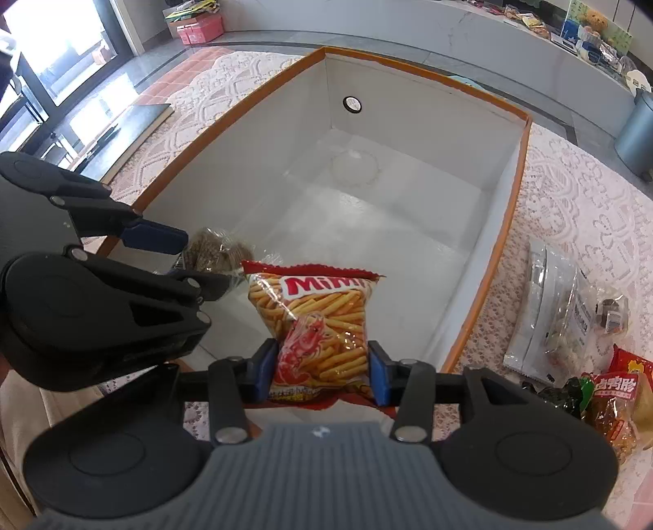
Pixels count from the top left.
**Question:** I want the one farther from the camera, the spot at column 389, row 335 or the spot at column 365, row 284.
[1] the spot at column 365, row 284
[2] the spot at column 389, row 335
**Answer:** 2

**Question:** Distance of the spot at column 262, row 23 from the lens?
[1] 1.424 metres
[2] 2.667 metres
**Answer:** 1

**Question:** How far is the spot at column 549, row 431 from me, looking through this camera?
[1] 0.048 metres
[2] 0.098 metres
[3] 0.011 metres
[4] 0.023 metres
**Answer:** 1

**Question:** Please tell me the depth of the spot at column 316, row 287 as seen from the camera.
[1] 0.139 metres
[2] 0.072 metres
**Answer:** 1

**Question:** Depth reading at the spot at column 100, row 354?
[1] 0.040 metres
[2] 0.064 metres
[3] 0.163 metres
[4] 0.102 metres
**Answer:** 2

